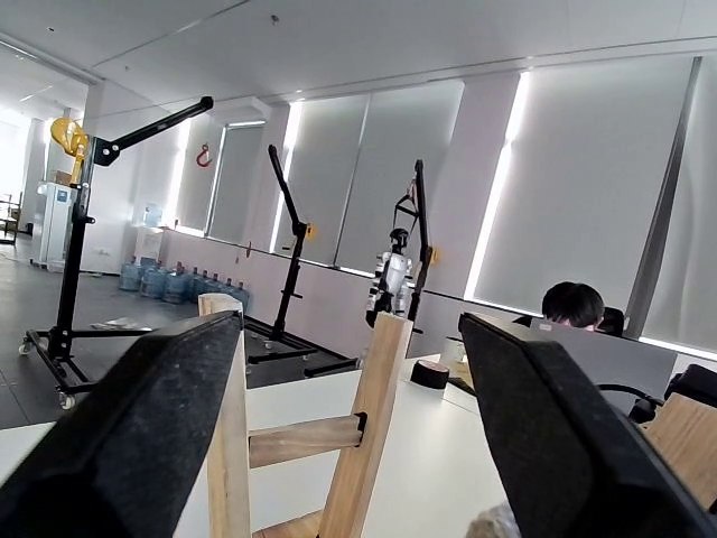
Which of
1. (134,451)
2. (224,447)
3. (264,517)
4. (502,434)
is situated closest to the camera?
(134,451)

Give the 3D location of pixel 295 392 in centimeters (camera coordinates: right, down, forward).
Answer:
(-11.3, 17.8, 60.2)

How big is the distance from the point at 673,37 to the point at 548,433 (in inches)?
108.83

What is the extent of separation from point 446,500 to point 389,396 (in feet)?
0.862

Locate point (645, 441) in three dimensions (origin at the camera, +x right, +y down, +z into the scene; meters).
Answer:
(0.046, 0.024, 0.054)

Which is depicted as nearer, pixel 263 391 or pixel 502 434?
pixel 502 434

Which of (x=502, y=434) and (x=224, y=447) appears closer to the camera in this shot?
(x=502, y=434)

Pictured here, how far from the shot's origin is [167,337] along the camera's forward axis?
0.068 m

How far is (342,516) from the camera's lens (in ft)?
0.826

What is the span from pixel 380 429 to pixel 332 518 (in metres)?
0.079

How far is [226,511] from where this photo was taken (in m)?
0.176

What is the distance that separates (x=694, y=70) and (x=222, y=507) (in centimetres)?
295.1

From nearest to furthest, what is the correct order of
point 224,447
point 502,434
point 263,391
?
1. point 502,434
2. point 224,447
3. point 263,391

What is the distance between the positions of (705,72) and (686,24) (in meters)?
0.345

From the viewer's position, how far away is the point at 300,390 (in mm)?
612

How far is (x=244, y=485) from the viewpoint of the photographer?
180 mm

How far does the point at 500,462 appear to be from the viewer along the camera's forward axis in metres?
0.076

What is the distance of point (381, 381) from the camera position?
251 millimetres

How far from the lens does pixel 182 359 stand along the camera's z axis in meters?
0.068

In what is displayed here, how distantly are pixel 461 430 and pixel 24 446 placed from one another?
60.6cm

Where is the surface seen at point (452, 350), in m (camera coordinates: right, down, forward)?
(0.269, 0.167, 0.982)

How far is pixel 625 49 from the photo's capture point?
1930 mm
